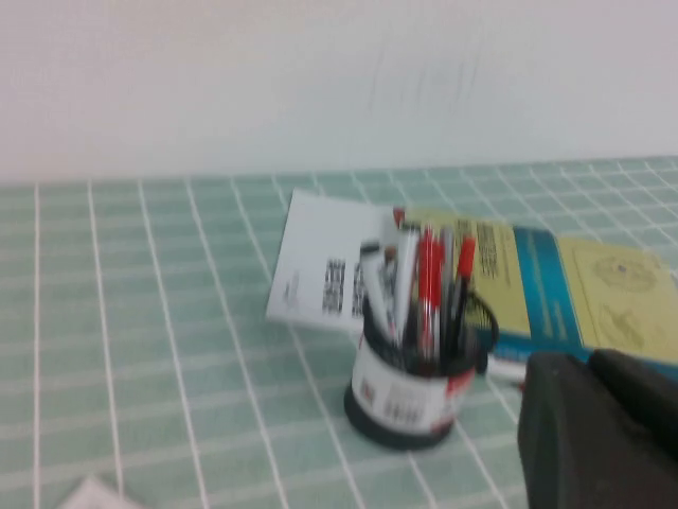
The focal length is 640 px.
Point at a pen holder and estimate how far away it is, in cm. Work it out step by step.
Position in the image: (406, 408)
Edge pixels: (357, 354), (473, 378)
Apparent size = √((473 - 357)² + (378 - 354)²) = 118 px
True size ≈ 7.6 cm
Distance from the camera = focal length · true size / apparent size = 640 · 7.6 / 118 = 41.2 cm
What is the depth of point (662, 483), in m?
0.069
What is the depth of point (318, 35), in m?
0.621
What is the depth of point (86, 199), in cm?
62.7
